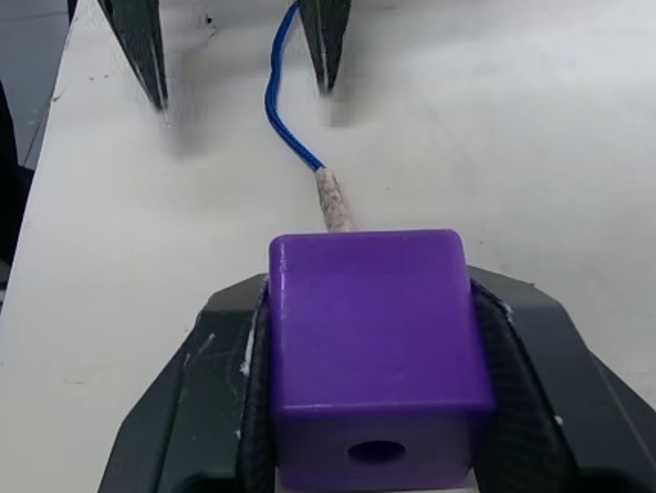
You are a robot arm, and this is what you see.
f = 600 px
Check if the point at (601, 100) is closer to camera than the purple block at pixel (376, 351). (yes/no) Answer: no
